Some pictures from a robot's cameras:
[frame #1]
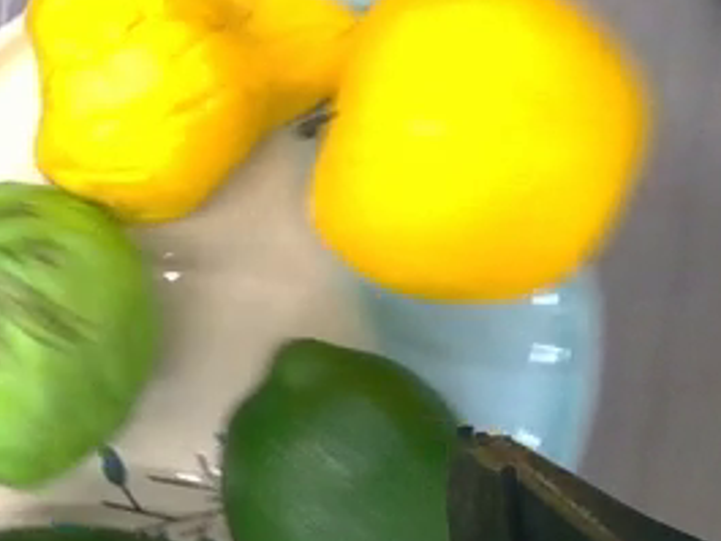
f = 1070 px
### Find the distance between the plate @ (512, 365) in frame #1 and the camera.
31.3 cm

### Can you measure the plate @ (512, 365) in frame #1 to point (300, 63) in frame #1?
10.6 cm

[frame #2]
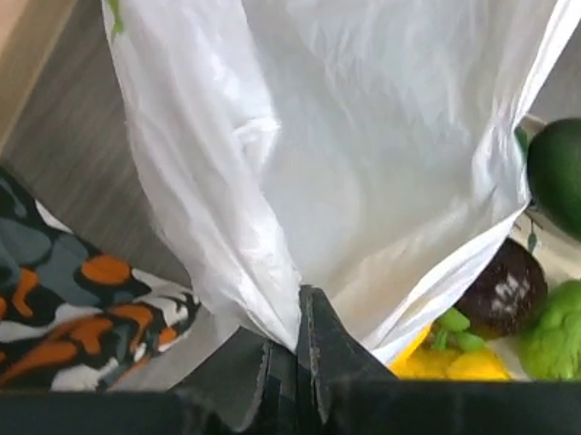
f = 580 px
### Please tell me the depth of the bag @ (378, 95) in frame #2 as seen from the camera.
21.8 cm

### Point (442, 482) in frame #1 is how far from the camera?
25.4 cm

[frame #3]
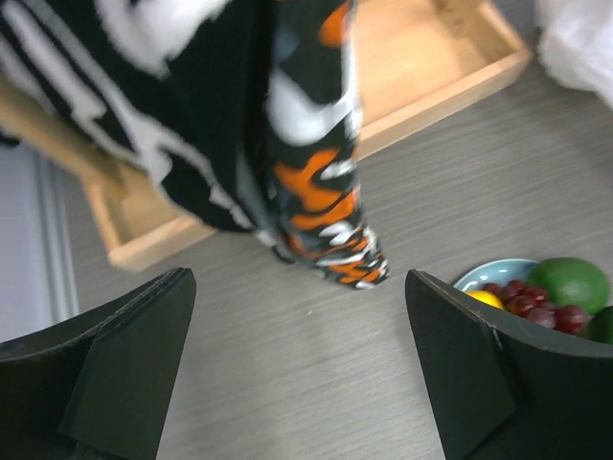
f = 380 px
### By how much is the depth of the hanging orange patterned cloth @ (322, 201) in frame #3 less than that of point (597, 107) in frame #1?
4.2 cm

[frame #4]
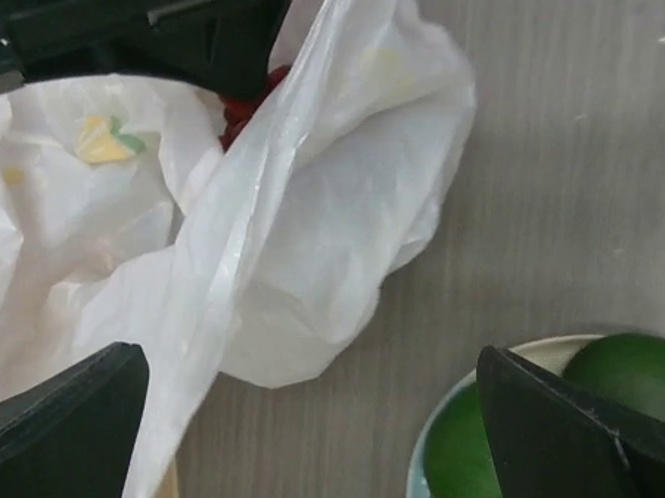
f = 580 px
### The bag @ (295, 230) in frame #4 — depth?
23.3 cm

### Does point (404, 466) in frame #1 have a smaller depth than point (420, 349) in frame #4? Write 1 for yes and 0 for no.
1

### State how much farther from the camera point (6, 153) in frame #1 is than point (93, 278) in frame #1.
5.3 cm

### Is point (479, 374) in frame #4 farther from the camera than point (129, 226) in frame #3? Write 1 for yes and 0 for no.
0

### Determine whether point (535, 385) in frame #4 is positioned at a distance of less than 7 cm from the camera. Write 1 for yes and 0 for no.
0

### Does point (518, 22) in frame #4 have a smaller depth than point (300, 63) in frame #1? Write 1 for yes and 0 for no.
0

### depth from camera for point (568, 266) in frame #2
37.0 cm

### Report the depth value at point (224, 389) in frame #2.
7.9 cm

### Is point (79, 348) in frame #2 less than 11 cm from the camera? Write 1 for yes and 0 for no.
0

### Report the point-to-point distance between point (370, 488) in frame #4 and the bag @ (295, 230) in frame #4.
21.4 cm

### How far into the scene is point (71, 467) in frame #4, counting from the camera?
10.1 cm

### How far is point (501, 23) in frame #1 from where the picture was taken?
23.7 cm

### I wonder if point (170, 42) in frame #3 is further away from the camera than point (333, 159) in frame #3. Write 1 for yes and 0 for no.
0

